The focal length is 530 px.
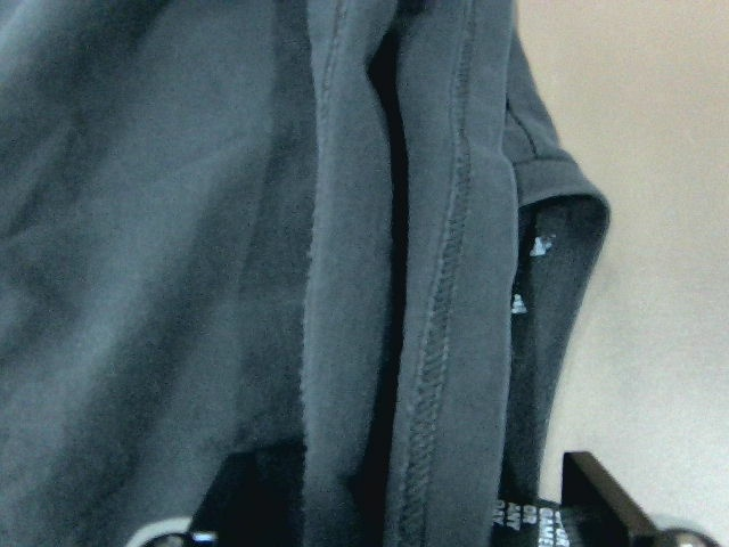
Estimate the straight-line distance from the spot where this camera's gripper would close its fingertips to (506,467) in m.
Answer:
0.037

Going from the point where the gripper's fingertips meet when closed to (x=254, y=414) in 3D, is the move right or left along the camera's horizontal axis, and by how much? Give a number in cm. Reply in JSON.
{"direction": "left", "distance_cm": 4.7}

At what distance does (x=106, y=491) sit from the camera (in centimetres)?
15.2

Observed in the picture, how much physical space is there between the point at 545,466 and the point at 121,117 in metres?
0.186

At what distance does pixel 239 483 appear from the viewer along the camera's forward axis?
129 mm

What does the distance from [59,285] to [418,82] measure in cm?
12.4

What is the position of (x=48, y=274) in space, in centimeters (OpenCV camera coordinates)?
(-9.9, 0.1, 16.1)

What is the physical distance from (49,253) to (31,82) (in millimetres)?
52

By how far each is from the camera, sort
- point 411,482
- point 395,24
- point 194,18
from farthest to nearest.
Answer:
point 194,18 > point 395,24 > point 411,482

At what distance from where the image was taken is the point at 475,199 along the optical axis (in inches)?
5.59

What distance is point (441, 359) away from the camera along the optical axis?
0.129 meters

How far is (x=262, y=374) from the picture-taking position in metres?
0.164

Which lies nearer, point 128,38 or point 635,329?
point 128,38

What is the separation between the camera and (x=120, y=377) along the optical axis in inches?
6.12

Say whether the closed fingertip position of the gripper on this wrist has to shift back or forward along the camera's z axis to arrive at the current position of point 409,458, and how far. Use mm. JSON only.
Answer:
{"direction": "back", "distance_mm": 38}

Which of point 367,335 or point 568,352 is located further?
point 568,352

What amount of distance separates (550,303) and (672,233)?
0.196 feet

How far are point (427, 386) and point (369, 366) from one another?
1.6 cm

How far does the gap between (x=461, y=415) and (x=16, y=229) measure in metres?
0.142

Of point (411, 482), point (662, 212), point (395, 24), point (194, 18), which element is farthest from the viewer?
point (662, 212)

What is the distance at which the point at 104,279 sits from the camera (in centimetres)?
16.2

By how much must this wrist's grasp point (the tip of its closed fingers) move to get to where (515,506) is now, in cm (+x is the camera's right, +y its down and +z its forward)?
(3.5, 1.5, 0.8)

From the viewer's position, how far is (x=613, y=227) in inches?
7.92

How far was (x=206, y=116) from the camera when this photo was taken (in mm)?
176

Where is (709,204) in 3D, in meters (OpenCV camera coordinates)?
(0.132, -0.026, 0.205)

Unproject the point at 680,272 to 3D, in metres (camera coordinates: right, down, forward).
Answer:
(0.117, 0.001, 0.199)

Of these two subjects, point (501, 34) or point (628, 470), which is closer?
point (501, 34)
